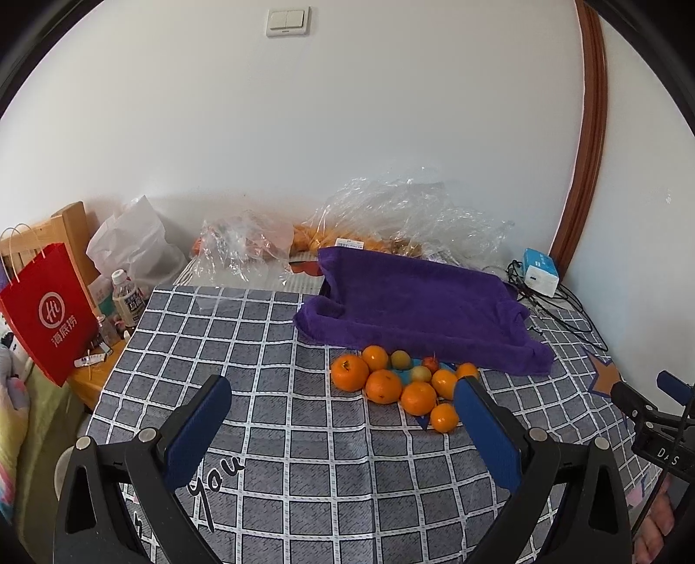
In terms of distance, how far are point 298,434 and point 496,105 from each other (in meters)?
0.72

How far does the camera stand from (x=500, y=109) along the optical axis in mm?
418

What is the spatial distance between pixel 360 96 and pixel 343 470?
61.6 centimetres

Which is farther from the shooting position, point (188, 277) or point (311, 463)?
point (188, 277)

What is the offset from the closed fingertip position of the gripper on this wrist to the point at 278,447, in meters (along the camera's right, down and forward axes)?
(-0.063, 0.108, 0.096)

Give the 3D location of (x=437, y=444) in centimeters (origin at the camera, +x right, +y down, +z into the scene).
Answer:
(9.9, 15.1, 24.0)

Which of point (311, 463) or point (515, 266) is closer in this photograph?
point (311, 463)

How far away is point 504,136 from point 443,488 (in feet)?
2.26

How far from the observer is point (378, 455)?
0.746 ft

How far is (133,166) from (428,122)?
73.5 centimetres

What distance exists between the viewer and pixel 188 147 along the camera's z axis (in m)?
0.47

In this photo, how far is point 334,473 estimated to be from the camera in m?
0.21

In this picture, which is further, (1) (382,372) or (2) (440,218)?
(2) (440,218)

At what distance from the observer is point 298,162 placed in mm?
514

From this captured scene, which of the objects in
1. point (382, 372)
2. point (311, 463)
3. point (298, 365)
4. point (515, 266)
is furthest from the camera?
point (515, 266)

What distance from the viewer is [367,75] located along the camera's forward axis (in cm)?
39.9

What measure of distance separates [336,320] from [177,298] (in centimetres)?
25.8

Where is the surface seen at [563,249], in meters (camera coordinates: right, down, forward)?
(0.650, -0.152, 0.581)

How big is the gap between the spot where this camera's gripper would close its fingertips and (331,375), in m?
0.17

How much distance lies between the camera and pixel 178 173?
50.3 cm

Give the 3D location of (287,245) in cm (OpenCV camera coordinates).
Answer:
(-9.9, -9.7, 45.7)

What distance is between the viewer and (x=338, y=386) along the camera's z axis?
0.941 feet

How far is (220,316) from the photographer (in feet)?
1.19

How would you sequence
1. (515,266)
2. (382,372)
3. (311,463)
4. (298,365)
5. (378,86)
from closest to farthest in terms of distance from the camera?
(311,463), (382,372), (298,365), (378,86), (515,266)

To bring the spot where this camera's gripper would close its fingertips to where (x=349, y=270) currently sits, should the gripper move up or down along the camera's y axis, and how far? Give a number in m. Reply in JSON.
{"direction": "up", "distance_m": 0.089}

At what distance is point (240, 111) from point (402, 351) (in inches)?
22.18

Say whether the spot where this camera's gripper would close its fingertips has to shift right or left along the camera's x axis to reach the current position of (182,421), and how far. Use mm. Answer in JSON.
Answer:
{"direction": "left", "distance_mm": 52}
